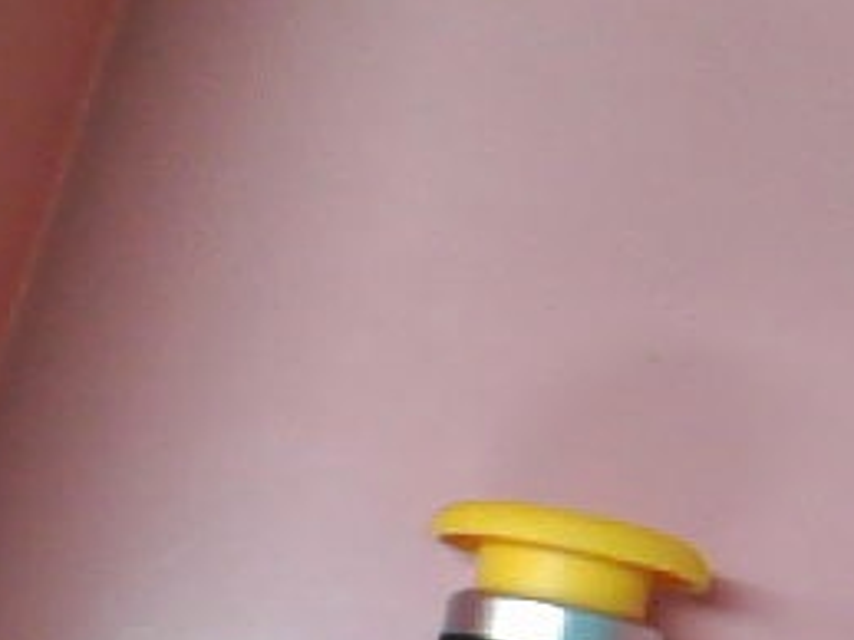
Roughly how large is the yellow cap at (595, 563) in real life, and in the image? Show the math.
True size: about 3.7 cm
Edge pixels: (437, 533), (706, 585)
Apparent size = sqrt((706 - 437)^2 + (585 - 533)^2) = 274 px
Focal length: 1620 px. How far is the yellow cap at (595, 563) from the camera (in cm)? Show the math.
Depth = focal length * true size / apparent size = 1620 * 3.7 / 274 = 21.9 cm
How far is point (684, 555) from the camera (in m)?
0.215
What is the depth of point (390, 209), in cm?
25.8
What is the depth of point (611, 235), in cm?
25.6
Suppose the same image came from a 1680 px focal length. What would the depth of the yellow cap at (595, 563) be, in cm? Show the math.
Depth = focal length * true size / apparent size = 1680 * 3.7 / 274 = 22.7 cm
